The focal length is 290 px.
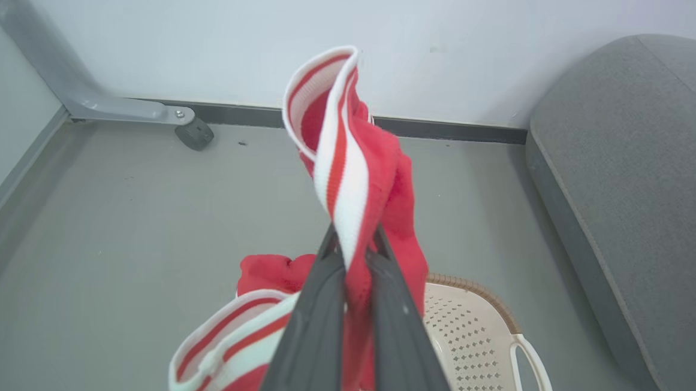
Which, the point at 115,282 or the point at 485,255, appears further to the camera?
the point at 485,255

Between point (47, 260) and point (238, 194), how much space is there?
295mm

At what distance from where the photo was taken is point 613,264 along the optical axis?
15.92 inches

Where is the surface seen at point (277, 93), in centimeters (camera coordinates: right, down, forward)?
(-13.4, -19.8, 56.8)

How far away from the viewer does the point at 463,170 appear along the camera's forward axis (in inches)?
25.35

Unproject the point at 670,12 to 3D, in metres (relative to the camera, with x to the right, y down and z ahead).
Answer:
(0.546, -0.313, 0.445)

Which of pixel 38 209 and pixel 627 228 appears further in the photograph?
pixel 38 209

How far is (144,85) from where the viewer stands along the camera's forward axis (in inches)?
21.18

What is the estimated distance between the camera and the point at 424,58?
1.703 ft

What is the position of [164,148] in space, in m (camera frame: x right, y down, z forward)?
(-0.353, -0.092, 0.563)

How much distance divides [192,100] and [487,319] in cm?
62.6

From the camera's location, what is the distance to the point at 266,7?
0.441 meters

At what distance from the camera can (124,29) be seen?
1.492 ft

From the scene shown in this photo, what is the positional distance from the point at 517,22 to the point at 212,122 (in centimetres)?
59.1

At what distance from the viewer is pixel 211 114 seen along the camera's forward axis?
593mm

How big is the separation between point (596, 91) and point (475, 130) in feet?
0.791

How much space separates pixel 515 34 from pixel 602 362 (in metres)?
0.578

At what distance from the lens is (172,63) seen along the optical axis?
0.506 m

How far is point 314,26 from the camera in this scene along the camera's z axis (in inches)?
18.40

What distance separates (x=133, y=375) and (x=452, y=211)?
1.889 feet
